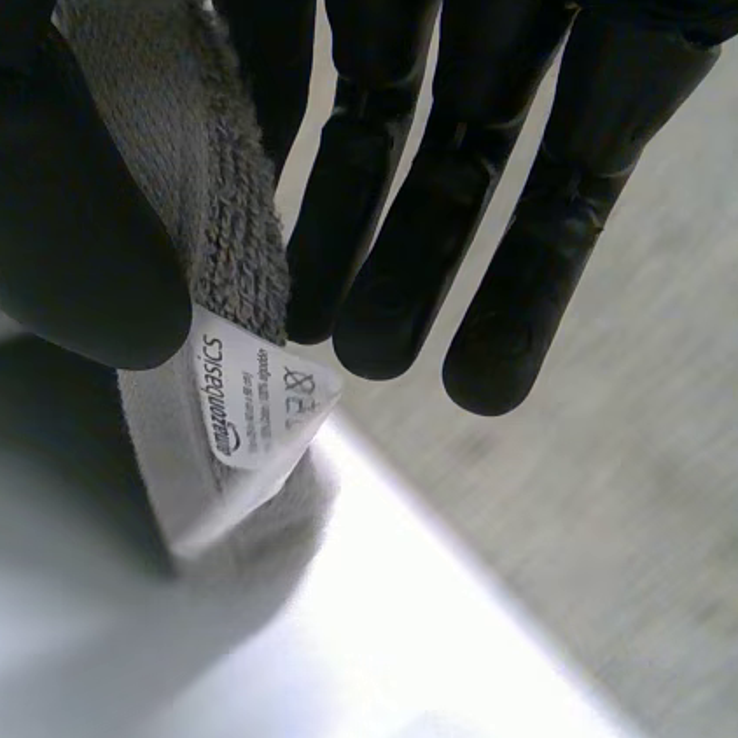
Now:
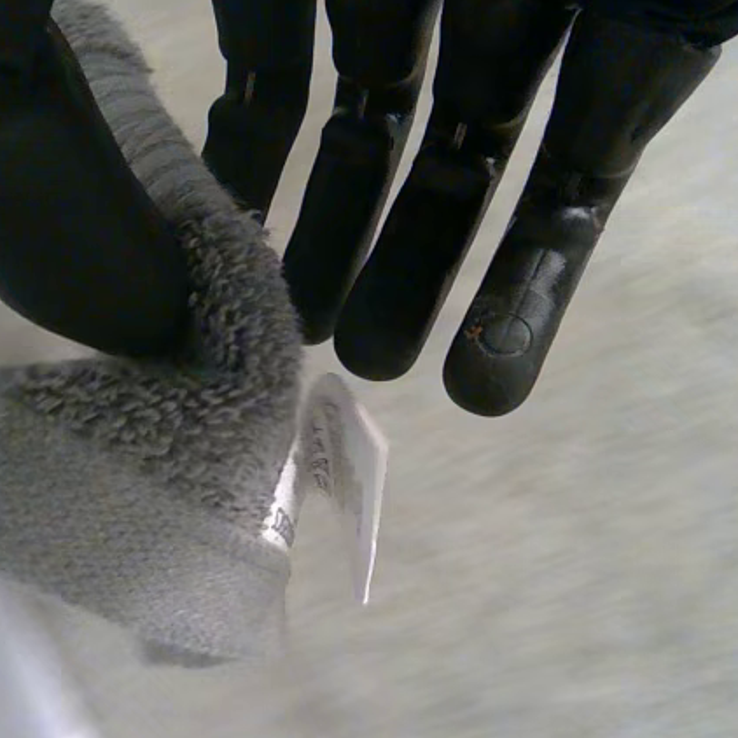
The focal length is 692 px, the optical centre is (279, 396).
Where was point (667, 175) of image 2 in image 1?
out of view
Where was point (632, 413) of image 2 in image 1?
out of view
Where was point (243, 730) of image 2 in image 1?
[669, 575]
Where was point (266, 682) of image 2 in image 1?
[681, 525]
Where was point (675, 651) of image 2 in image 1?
out of view
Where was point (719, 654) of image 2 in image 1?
out of view
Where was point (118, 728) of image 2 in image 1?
[536, 596]
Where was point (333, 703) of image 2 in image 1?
out of view
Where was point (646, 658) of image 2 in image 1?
out of view
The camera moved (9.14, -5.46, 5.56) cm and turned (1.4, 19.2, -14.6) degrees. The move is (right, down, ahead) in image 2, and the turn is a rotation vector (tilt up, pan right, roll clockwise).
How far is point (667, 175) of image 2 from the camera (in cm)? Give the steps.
Same point in image 1: out of view, so can't triangulate
Depth ≈ 51.5 cm
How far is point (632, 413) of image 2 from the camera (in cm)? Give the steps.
Same point in image 1: out of view, so can't triangulate
Depth ≈ 49.5 cm
